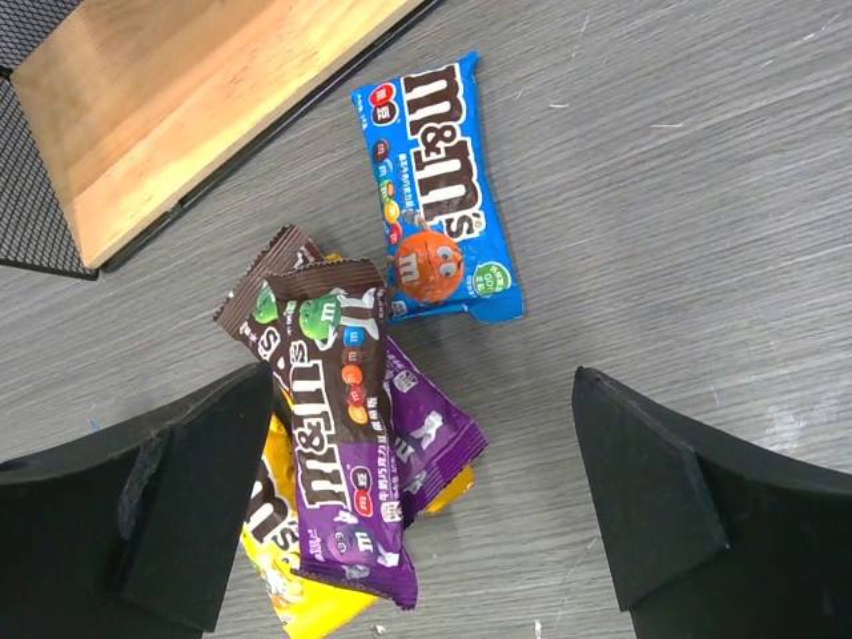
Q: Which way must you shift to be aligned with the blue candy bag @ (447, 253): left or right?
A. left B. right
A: B
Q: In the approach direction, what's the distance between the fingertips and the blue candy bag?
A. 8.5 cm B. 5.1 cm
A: A
